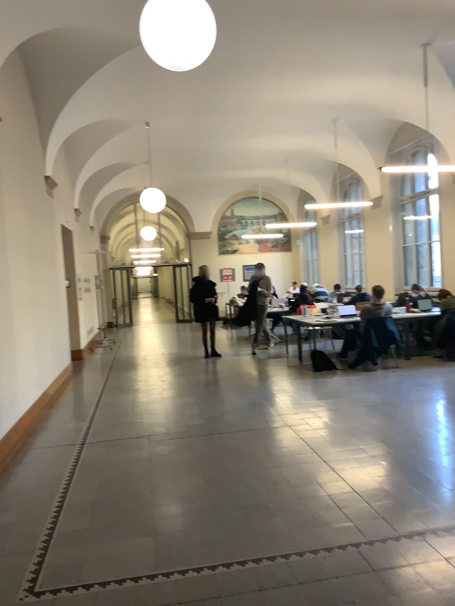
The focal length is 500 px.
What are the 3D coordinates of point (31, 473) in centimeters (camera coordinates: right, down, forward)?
(-158, 143, 408)

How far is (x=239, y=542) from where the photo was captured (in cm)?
288

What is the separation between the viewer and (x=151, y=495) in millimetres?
3578

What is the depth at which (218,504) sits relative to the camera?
11.1 ft

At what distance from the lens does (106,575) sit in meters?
2.64

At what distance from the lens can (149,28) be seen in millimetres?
3107

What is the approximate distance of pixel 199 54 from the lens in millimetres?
3328

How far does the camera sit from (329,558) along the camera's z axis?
8.77 ft

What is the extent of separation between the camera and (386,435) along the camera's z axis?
4.50 meters

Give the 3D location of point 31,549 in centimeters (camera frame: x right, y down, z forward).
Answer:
(-114, 147, 293)

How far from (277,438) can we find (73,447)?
188cm

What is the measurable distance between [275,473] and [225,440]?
90 cm

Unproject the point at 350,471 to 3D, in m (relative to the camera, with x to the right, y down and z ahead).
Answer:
(0.94, 1.32, 3.80)

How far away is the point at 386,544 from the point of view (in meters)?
2.78

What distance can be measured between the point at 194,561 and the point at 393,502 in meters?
1.38
